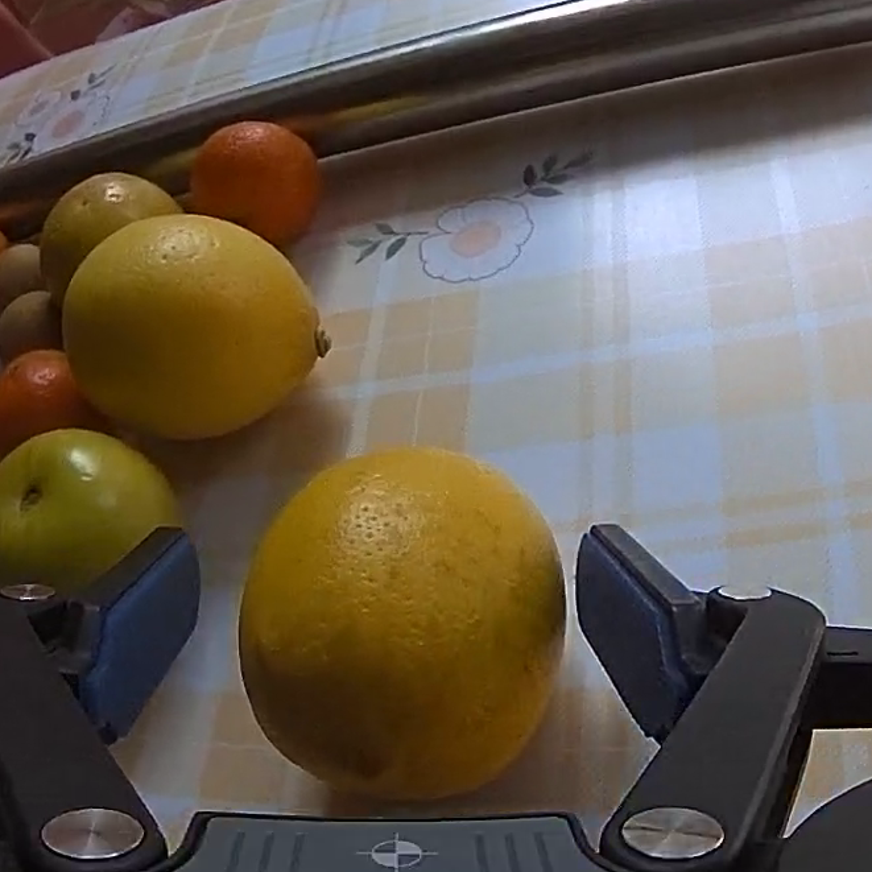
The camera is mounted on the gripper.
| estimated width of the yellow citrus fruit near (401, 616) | 4.5 cm |
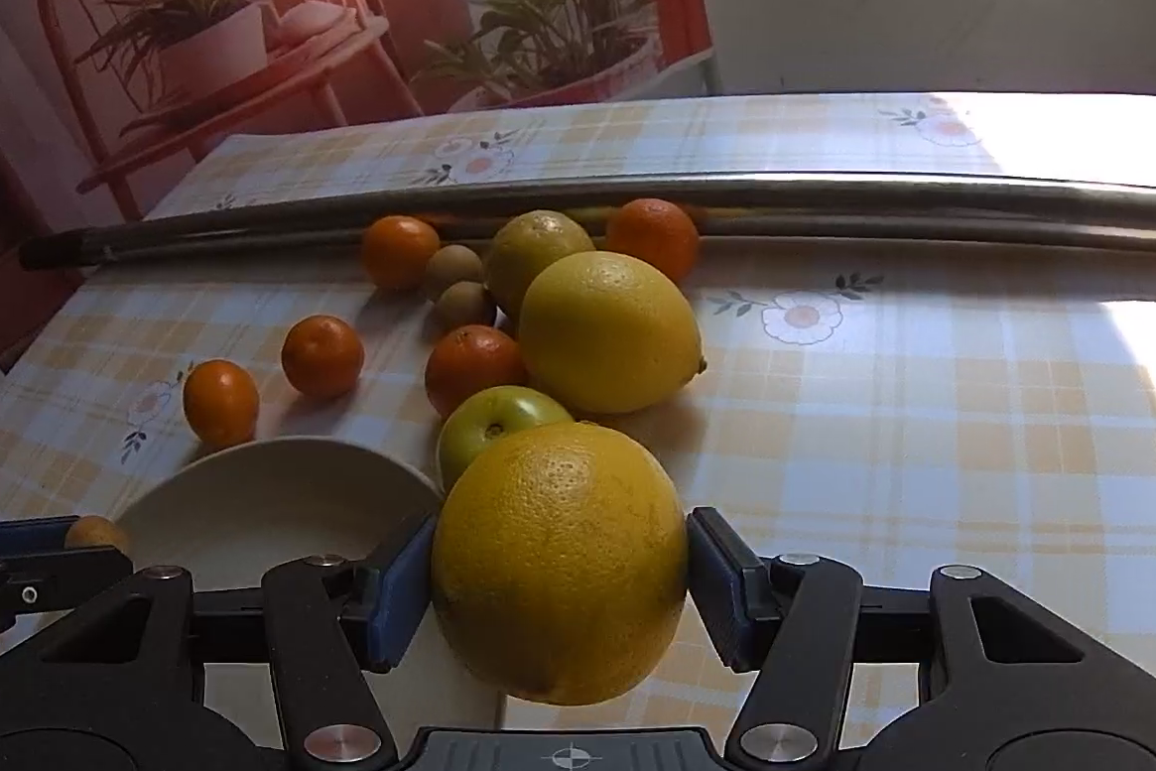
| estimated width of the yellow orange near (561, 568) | 4.4 cm |
